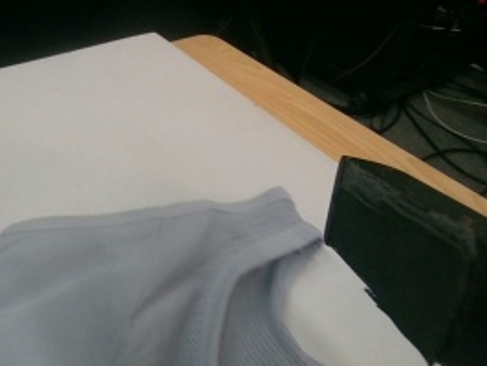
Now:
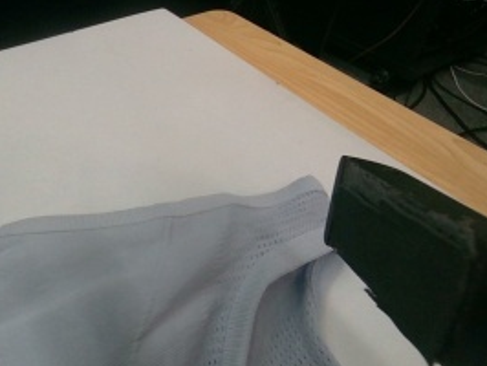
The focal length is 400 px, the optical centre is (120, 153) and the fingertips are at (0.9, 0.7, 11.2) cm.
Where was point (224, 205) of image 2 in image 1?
[204, 210]
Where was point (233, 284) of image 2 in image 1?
[210, 276]
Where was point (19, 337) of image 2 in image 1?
[27, 318]
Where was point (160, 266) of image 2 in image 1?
[148, 259]
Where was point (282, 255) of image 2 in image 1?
[252, 253]
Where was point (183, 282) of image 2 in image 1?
[169, 273]
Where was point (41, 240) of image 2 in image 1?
[43, 237]
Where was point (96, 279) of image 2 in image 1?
[93, 269]
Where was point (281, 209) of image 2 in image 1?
[253, 214]
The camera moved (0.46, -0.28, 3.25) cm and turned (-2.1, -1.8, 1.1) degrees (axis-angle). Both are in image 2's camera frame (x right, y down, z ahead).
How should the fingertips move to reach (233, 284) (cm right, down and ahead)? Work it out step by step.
In image 1: (210, 276)
Lens distortion: small
Corrected for the turn = (210, 276) rotated by (2.1, 1.8, -1.1) degrees = (224, 259)
Shift in y = 259 - 284 = -25 px
Pixels from centre = 259 - 153 = 106 px
Depth = (focal length * move down - pixels from centre * move ahead) / shift = (400 * (-0.28) - 106 * 3.25) / (-25) = (-112 - 344.5) / (-25) = -456.5 / (-25) = 18.3 cm
Right of the camera = (x - centre x) * depth / focal length = (233 - 120) * 18.3 / 400 = 5.2 cm
Down from the camera = (y - centre y) * depth / focal length = (284 - 153) * 18.3 / 400 = 6.0 cm
Offset = (right, down, depth) - fingertips = (5.2, 6.0, 18.3) - (0.9, 0.7, 11.2) = (4.3, 5.3, 7.1) cm
Between the fingers? no
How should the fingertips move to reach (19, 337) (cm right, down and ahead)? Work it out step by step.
In image 1: (27, 318)
Lens distortion: small
Corrected for the turn = (27, 318) rotated by (2.1, 1.8, -1.1) degrees = (44, 302)
Shift in y = 302 - 337 = -35 px
Pixels from centre = 302 - 153 = 149 px
Depth = (focal length * move down - pixels from centre * move ahead) / shift = (400 * (-0.28) - 149 * 3.25) / (-35) = (-112 - 484.25) / (-35) = -596.25 / (-35) = 17.0 cm
Right of the camera = (x - centre x) * depth / focal length = (19 - 120) * 17.0 / 400 = -4.3 cm
Down from the camera = (y - centre y) * depth / focal length = (337 - 153) * 17.0 / 400 = 7.8 cm
Offset = (right, down, depth) - fingertips = (-4.3, 7.8, 17.0) - (0.9, 0.7, 11.2) = (-5.2, 7.1, 5.8) cm
Between the fingers? no
